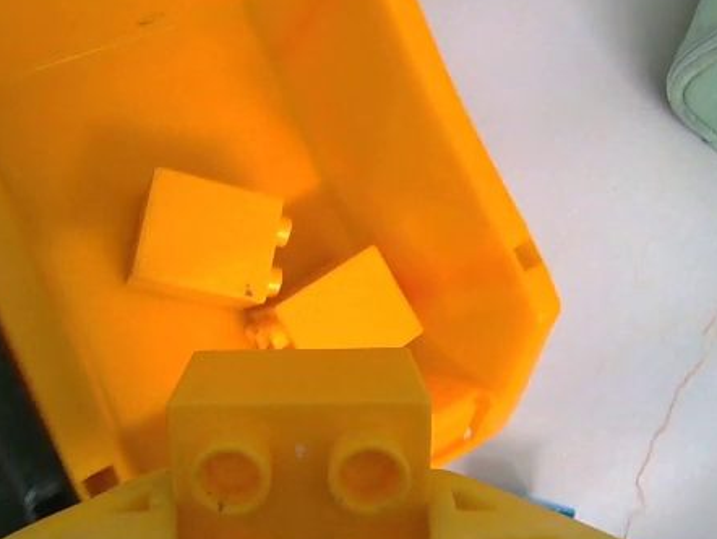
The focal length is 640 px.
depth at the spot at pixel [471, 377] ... 200 millimetres
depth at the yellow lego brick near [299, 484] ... 75 millimetres
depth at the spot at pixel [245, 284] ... 182 millimetres
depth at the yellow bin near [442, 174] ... 172 millimetres
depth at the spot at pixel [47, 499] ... 116 millimetres
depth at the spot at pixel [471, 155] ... 165 millimetres
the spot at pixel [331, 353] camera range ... 90 millimetres
